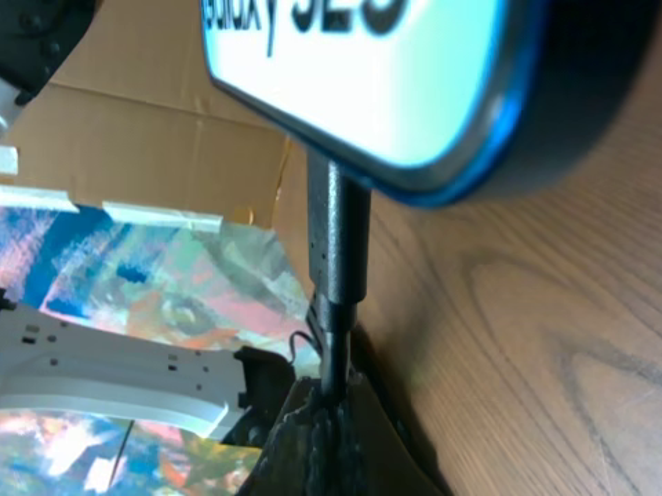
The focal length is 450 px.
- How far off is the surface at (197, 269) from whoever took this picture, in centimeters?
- 98.9 cm
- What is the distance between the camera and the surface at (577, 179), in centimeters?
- 29.2 cm
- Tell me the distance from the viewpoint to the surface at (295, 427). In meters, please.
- 0.072 m
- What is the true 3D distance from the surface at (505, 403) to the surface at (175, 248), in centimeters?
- 78.6 cm
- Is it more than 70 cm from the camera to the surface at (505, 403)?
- No
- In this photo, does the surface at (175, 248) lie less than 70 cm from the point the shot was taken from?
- No
